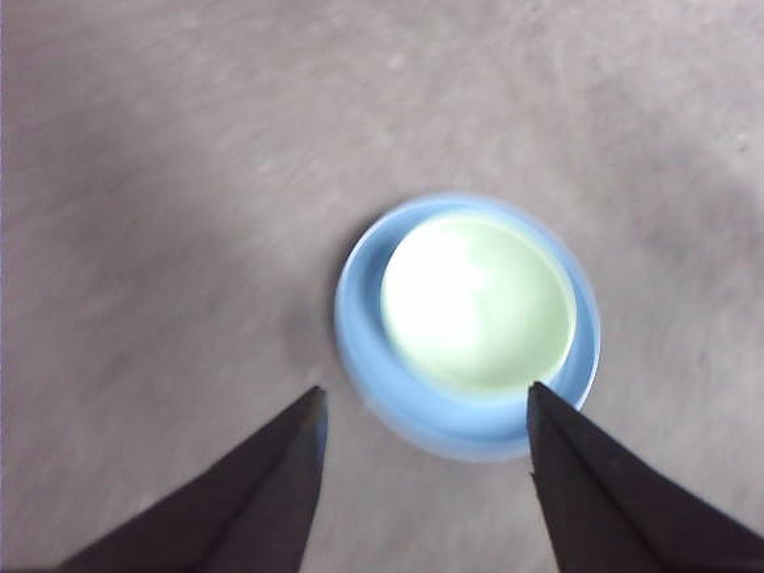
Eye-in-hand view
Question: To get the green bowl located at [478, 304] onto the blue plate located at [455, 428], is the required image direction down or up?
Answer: down

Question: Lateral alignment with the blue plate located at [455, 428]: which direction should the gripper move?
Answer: right

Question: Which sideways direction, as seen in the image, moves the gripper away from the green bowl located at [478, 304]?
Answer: left

